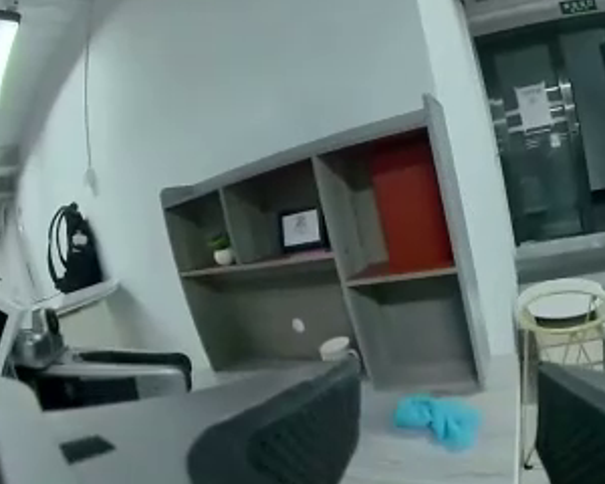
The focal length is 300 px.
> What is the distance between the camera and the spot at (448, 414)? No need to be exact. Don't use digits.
Forty-eight centimetres.
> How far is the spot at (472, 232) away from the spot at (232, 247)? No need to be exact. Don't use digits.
Sixty-three centimetres.
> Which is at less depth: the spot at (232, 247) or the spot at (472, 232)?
The spot at (472, 232).
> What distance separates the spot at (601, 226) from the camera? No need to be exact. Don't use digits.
Two hundred thirteen centimetres.
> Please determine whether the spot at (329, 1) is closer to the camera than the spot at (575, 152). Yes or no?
Yes.
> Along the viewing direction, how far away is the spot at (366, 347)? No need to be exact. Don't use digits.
Seventy centimetres.
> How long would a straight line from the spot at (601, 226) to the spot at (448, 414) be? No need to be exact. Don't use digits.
Three hundred thirty centimetres.
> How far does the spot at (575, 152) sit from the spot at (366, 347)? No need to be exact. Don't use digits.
Three hundred seventeen centimetres.
